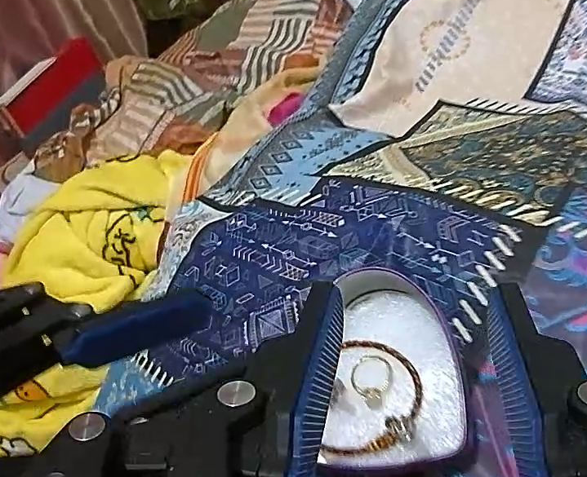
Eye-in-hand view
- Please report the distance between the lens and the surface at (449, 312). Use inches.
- 9.7 in.
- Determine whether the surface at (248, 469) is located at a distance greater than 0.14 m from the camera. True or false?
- False.
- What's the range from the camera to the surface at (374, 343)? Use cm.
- 23.6 cm.
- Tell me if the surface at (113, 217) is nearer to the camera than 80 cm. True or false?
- True.
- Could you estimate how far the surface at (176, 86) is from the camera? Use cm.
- 89.8 cm.
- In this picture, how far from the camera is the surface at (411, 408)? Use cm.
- 21.3 cm.
